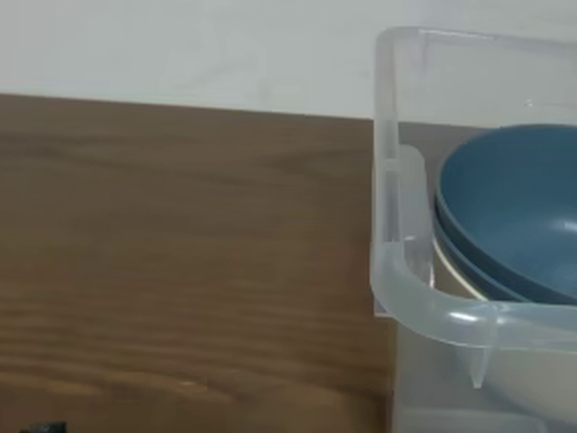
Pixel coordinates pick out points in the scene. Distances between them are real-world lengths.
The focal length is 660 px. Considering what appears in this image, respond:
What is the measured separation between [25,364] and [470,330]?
25.0 cm

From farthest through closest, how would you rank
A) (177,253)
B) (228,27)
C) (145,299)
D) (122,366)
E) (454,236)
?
(228,27) → (177,253) → (145,299) → (122,366) → (454,236)

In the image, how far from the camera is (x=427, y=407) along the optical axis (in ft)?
0.676

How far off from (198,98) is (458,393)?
1.544 ft

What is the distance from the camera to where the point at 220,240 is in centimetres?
43.8

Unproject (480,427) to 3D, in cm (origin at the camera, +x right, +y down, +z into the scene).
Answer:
(6.1, 6.8, 20.5)

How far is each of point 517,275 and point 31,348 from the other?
0.245 metres

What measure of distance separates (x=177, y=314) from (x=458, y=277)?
172 mm

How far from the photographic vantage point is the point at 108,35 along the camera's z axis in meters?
0.595

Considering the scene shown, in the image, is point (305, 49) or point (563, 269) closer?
point (563, 269)

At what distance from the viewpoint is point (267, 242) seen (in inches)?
17.20

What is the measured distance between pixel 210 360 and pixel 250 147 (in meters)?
0.249

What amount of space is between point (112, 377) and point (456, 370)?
0.201 meters

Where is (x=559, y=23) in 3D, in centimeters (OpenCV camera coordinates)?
(23.6, -16.9, 55.0)

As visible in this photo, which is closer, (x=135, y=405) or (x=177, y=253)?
(x=135, y=405)

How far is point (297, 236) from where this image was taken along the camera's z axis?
445mm

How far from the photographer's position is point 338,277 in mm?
406

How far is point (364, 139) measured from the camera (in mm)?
577

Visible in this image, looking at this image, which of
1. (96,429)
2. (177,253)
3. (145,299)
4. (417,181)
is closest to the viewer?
(417,181)

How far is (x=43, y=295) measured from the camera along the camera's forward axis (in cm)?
38.7

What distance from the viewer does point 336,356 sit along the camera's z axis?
0.348 meters

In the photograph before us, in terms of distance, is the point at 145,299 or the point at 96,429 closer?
the point at 96,429

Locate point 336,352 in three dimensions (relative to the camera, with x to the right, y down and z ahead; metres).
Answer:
(0.026, 0.072, 0.351)
